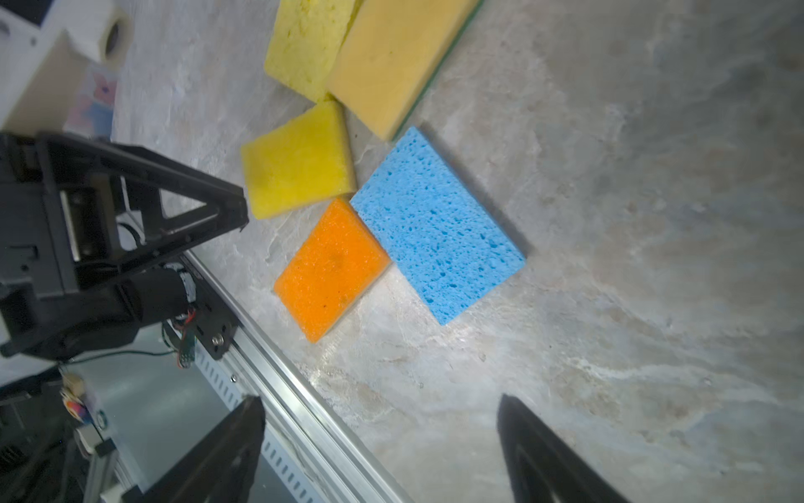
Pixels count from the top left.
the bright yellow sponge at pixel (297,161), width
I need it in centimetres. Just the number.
6.9
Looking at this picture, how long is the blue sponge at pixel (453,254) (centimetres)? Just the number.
11.8
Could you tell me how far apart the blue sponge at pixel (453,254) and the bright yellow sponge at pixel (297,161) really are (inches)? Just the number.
6.0
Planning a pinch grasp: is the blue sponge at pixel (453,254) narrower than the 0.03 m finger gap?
no
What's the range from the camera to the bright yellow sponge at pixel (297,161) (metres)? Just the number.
0.247
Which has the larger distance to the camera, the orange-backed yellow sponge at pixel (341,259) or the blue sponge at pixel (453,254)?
orange-backed yellow sponge
